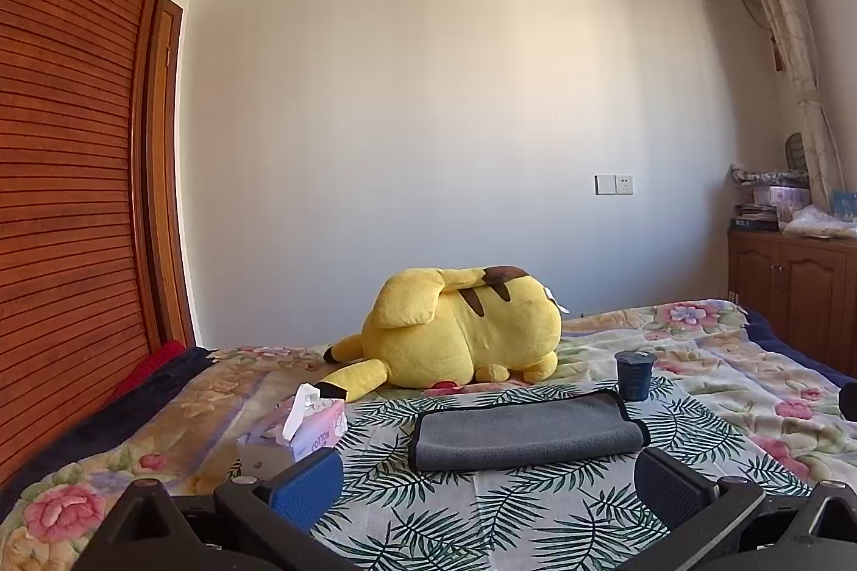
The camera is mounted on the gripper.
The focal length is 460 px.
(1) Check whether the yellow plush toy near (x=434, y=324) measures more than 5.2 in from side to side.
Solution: Yes.
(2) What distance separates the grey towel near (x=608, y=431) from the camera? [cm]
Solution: 53.5
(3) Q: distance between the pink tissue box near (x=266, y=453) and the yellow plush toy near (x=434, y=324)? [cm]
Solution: 41.1
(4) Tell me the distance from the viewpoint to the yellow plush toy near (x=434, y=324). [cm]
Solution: 81.5
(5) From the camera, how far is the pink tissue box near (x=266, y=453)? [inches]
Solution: 18.7
